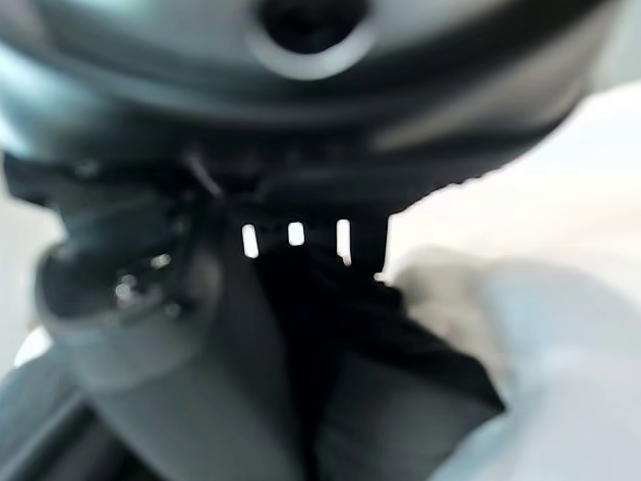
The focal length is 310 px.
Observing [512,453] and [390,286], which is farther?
[390,286]

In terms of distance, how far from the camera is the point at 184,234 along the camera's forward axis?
5.6cm

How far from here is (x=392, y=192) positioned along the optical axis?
71 millimetres

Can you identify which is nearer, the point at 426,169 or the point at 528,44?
the point at 528,44

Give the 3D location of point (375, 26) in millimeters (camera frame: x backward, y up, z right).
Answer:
(-48, 33, 9)

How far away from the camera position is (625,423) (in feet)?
0.208

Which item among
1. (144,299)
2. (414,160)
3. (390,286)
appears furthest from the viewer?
(390,286)

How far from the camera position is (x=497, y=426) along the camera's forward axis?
68mm

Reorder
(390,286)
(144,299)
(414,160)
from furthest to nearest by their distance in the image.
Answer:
(390,286) > (414,160) > (144,299)

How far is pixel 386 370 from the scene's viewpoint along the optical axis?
6.8cm

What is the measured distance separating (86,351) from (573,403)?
9.7 centimetres

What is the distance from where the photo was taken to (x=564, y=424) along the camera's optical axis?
0.065 m

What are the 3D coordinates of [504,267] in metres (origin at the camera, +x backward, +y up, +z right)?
(-0.151, -0.013, 0.090)

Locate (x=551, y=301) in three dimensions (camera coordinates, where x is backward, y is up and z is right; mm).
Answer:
(-92, -18, 70)

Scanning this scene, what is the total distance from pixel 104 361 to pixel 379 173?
0.060 meters

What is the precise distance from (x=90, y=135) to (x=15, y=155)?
1.5 centimetres

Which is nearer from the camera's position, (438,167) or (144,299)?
(144,299)

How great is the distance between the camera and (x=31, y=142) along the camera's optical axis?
50 mm

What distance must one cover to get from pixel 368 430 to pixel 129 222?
62 millimetres

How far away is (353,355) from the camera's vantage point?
2.82 inches

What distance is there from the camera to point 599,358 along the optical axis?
0.077m

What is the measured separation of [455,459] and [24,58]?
10.2 cm

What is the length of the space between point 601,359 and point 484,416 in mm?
41
